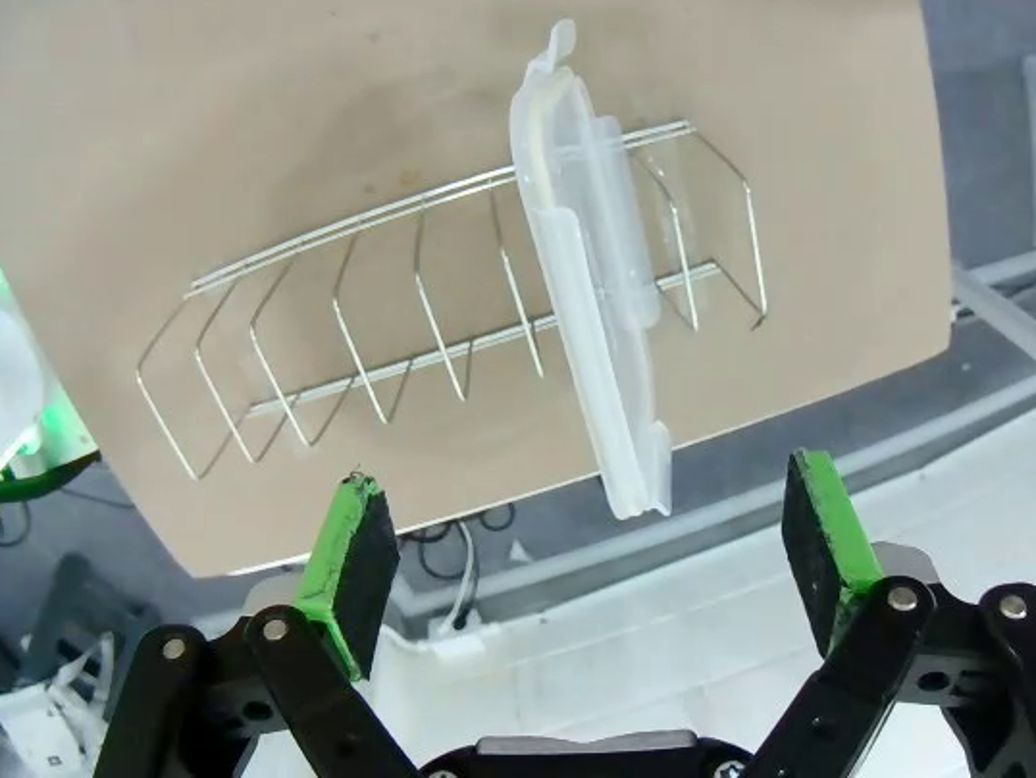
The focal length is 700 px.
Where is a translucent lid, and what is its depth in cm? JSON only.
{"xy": [597, 314], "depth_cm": 23.4}
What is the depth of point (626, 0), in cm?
33.8
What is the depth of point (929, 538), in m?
1.438
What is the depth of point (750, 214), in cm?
39.6
